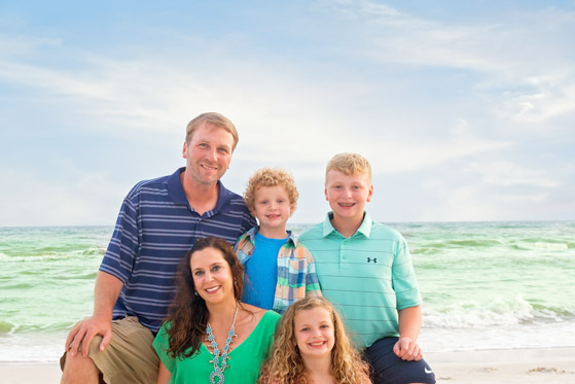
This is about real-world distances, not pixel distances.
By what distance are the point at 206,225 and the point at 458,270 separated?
1450cm

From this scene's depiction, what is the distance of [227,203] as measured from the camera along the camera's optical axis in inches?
151

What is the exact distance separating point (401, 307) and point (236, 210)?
103cm

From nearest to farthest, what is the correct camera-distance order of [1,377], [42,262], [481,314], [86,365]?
[86,365]
[1,377]
[481,314]
[42,262]

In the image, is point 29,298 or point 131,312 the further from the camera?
point 29,298

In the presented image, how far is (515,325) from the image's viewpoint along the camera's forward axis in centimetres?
1096

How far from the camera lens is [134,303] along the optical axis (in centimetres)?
369

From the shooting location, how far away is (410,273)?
3805 millimetres

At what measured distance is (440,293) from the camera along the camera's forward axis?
13.6 metres

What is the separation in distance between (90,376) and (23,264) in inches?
639

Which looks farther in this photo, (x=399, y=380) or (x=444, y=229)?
(x=444, y=229)

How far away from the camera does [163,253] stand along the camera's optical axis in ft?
12.1

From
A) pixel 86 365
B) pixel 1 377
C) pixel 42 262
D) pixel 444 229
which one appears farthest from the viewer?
pixel 444 229

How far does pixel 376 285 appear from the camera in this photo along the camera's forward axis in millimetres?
3675

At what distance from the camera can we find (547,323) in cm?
1119

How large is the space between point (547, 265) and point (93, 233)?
76.0 ft

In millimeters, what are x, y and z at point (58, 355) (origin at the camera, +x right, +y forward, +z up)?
(-2757, 8134, -1970)

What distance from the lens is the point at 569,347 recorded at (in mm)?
9111

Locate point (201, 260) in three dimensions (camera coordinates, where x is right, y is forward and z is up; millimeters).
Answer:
(-411, 3275, -328)

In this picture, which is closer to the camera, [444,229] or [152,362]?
[152,362]

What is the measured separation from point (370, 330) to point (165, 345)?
42.3 inches

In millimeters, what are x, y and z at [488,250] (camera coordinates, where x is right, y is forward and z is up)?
(6235, 22605, -1854)

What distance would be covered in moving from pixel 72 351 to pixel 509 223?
49016mm
